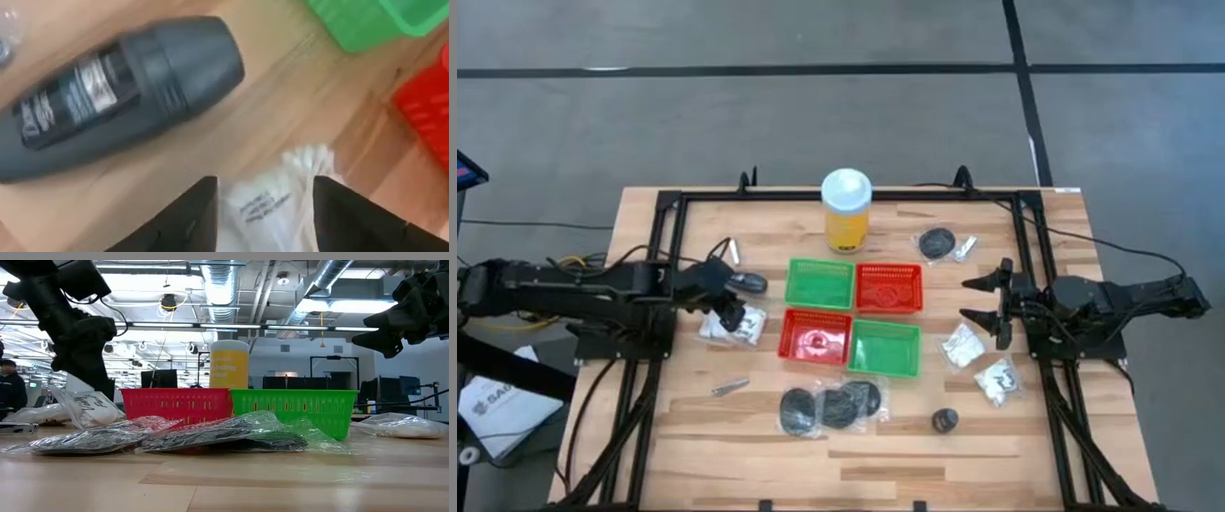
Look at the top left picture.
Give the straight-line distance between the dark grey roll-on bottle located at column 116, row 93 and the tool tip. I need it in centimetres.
Around 7 cm to the dark grey roll-on bottle located at column 116, row 93.
